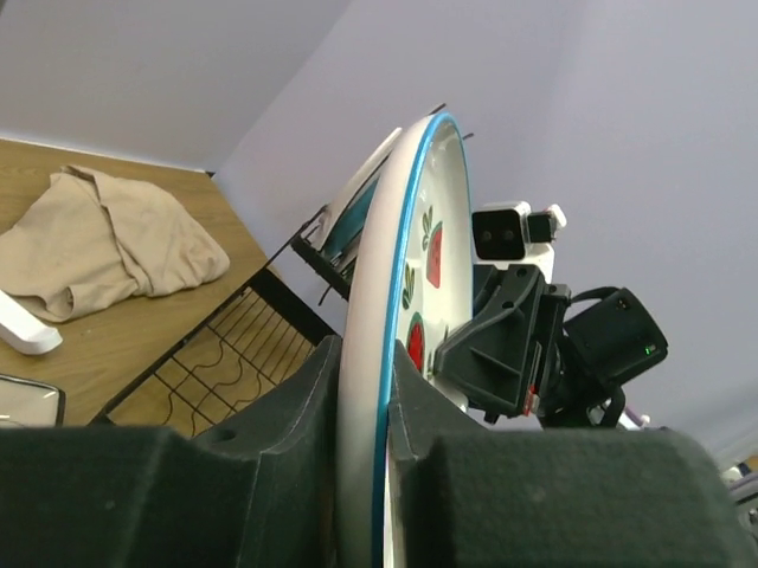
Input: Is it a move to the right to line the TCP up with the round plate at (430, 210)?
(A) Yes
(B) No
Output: (A) Yes
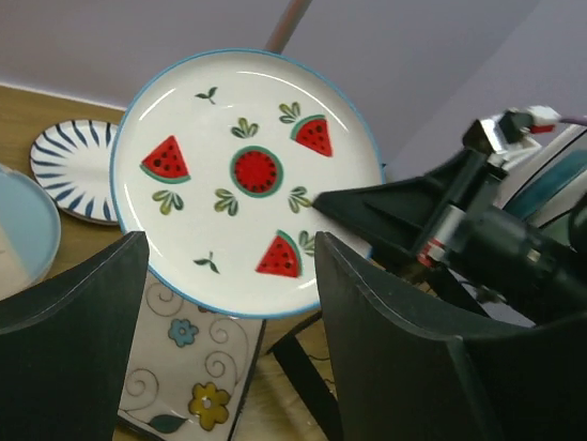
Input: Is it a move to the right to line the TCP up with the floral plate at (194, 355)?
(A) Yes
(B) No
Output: (B) No
